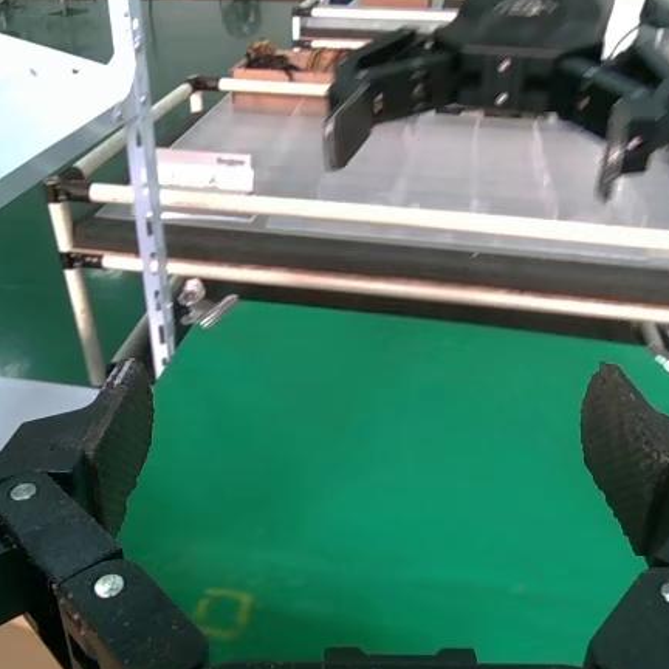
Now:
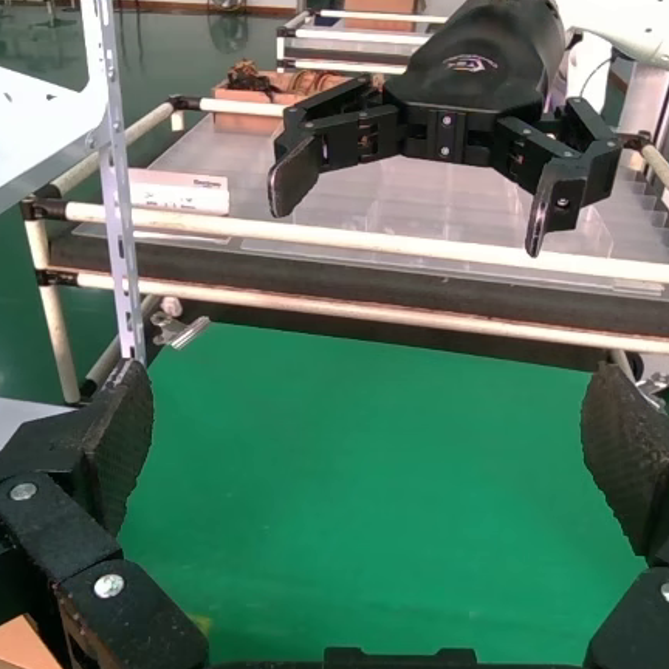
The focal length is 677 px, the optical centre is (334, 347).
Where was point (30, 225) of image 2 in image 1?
[53, 207]
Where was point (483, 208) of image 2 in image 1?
[510, 181]
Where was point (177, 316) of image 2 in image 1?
[202, 297]
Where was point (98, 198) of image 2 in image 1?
[123, 177]
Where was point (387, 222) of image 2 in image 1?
[414, 197]
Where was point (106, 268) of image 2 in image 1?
[131, 249]
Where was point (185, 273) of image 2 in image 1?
[210, 253]
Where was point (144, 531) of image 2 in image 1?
[181, 506]
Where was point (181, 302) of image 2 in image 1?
[205, 284]
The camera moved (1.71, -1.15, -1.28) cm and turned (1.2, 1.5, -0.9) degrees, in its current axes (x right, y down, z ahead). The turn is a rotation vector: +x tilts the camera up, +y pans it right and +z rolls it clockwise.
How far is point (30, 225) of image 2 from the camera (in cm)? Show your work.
In image 1: (53, 207)
Lens distortion: small
Without the rotation = (53, 207) rotated by (-1.2, -1.5, 0.9) degrees = (35, 216)
Disparity in y = 216 − 225 = -9 px, too small to triangulate
Depth ≈ 113.3 cm
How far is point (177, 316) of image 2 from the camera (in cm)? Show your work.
In image 1: (202, 297)
Lens distortion: small
Without the rotation = (202, 297) rotated by (-1.2, -1.5, 0.9) degrees = (184, 309)
Disparity in x = 184 − 177 = 7 px, too small to triangulate
Depth ≈ 119.9 cm
